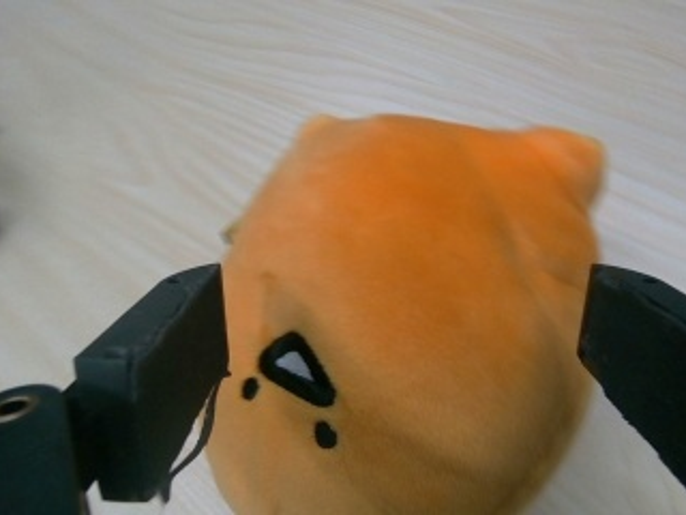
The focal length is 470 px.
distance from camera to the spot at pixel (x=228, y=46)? That's 31.9 centimetres.
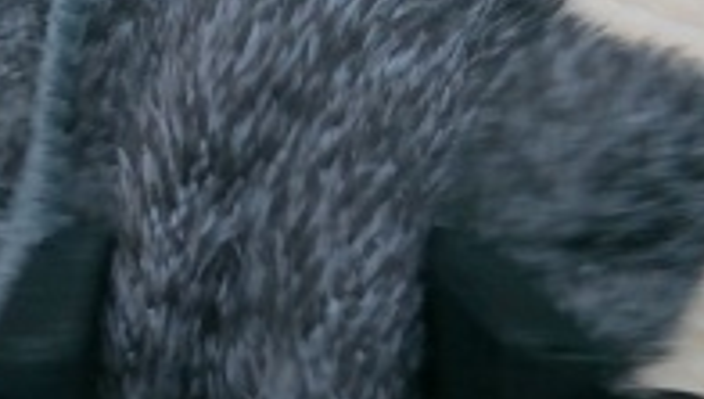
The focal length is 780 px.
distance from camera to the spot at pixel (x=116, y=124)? That's 9.7 centimetres.
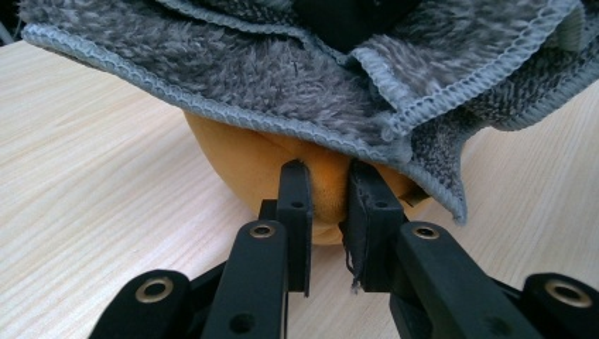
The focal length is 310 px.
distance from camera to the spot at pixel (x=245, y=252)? That's 6.3 centimetres.
